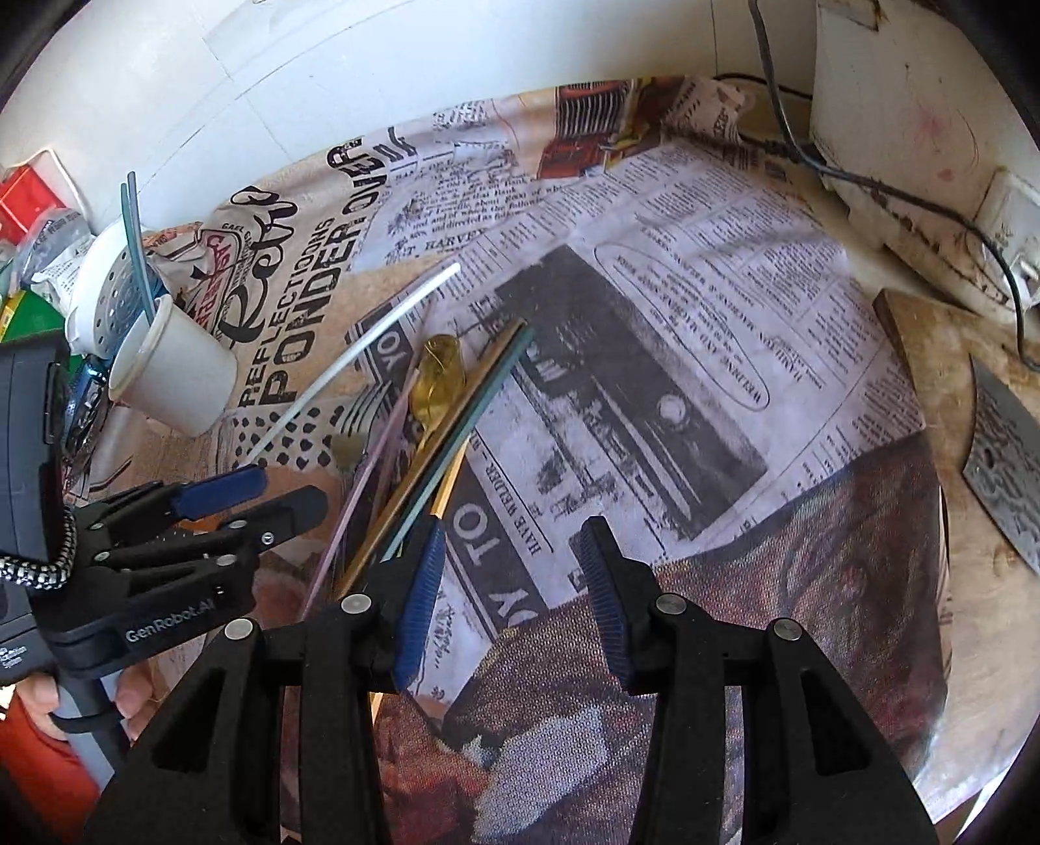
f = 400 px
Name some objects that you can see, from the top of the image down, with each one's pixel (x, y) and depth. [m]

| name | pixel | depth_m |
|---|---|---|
| white straw | [438, 279] | 0.235 |
| gold spoon | [442, 376] | 0.189 |
| purple straw | [394, 422] | 0.205 |
| silver fork | [349, 447] | 0.209 |

